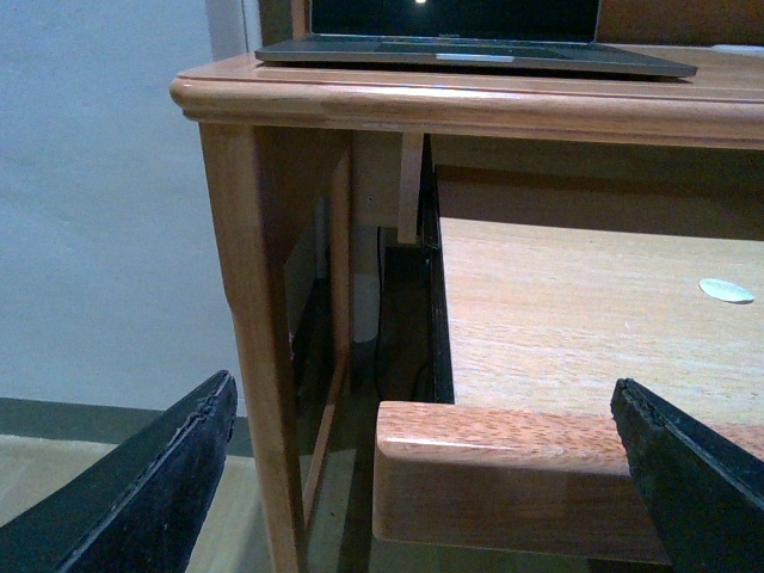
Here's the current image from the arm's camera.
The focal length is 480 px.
At which pixel can you see a desk leg, and how far away, in mm? Not visible? Then just say "n/a". Answer: 257,309, 382 mm
